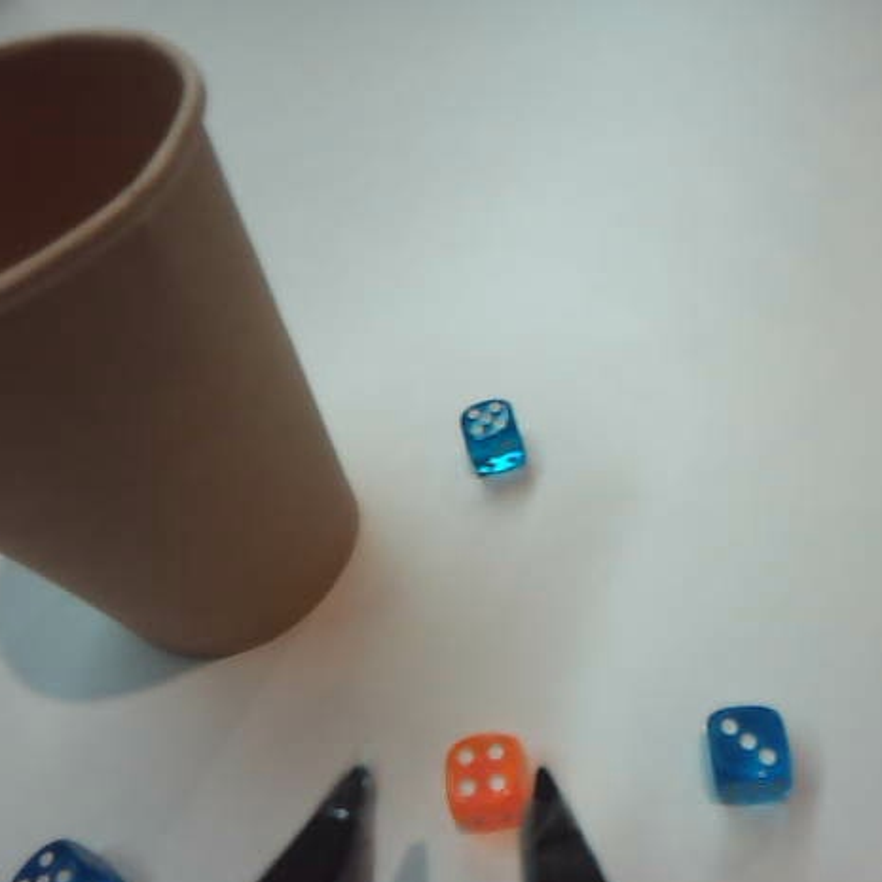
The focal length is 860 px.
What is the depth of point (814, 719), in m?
0.142
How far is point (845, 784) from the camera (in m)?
0.136
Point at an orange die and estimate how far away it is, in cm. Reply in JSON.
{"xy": [486, 782], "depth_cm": 13.4}
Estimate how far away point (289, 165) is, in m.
0.279
